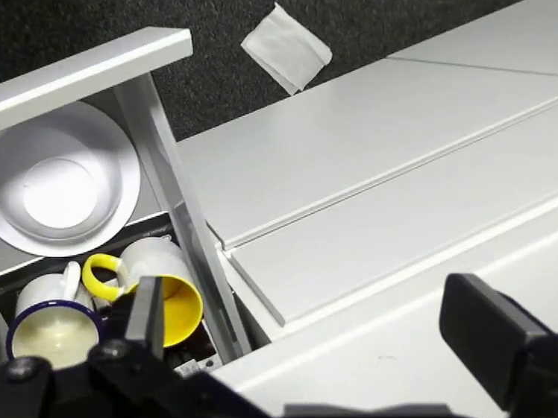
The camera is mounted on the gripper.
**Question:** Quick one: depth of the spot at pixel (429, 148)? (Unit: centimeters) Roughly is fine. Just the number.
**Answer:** 77

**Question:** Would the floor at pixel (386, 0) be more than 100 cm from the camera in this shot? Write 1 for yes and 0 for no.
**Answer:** 1

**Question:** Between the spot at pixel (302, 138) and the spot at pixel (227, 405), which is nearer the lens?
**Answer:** spot at pixel (227, 405)

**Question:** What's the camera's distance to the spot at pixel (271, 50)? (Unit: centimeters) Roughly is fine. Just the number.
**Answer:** 128

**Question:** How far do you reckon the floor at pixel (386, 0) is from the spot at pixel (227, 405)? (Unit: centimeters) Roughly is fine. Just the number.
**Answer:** 143

